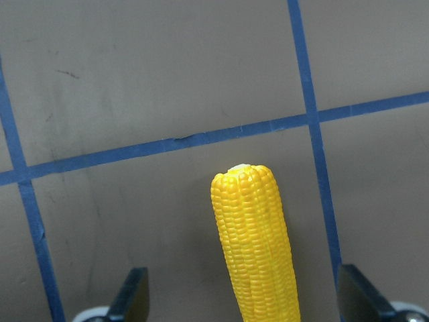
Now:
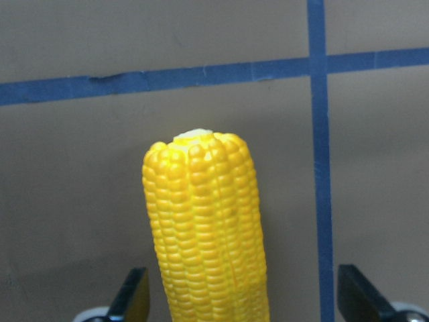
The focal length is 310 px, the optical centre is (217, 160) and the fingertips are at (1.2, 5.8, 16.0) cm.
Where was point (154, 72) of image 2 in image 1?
[211, 132]
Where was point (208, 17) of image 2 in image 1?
[241, 97]
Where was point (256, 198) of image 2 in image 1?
[280, 203]
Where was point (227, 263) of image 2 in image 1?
[266, 242]
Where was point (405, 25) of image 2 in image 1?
[368, 86]
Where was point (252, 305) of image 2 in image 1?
[283, 271]
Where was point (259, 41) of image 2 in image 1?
[273, 107]
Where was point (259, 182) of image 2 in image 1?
[281, 196]
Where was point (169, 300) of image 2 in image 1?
[230, 271]
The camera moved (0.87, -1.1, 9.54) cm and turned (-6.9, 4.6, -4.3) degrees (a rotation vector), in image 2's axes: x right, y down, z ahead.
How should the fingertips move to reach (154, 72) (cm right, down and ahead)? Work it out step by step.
In image 1: (211, 132)
Lens distortion: small
With the camera's turn undone = (211, 132) rotated by (6.9, -4.6, 4.3) degrees = (189, 92)
Shift in x = 189 - 154 = 35 px
Pixels from centre = 189 - 217 = -28 px
Depth = (focal length × move right - pixels from centre × move ahead) / shift = (310 × 0.87 - (-28) × 9.54) / 35 = (269.7 - (-267.12)) / 35 = 536.82 / 35 = 15.3 cm
Right of the camera = (x - centre x) × depth / focal length = (154 - 217) × 15.3 / 310 = -3.1 cm
Down from the camera = (y - centre y) × depth / focal length = (72 - 160) × 15.3 / 310 = -4.3 cm
From the fingertips = (right, down, depth) - fingertips = (-3.1, -4.3, 15.3) - (1.2, 5.8, 16.0) = (-4.3, -10.1, -0.7) cm
Between the fingers? no
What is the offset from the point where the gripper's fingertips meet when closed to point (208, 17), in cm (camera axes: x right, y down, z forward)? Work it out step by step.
In image 1: (241, 97)
Lens distortion: small
With the camera's turn undone = (241, 97) rotated by (6.9, -4.6, 4.3) degrees = (223, 58)
Shift in y = 58 - 17 = 41 px
Pixels from centre = 58 - 160 = -102 px
Depth = (focal length × move down - pixels from centre × move ahead) / shift = (310 × (-1.1) - (-102) × 9.54) / 41 = (-341 - (-973.08)) / 41 = 632.08 / 41 = 15.4 cm
Right of the camera = (x - centre x) × depth / focal length = (208 - 217) × 15.4 / 310 = -0.4 cm
Down from the camera = (y - centre y) × depth / focal length = (17 - 160) × 15.4 / 310 = -7.1 cm
From the fingertips = (right, down, depth) - fingertips = (-0.4, -7.1, 15.4) - (1.2, 5.8, 16.0) = (-1.6, -12.9, -0.6) cm
Between the fingers? no
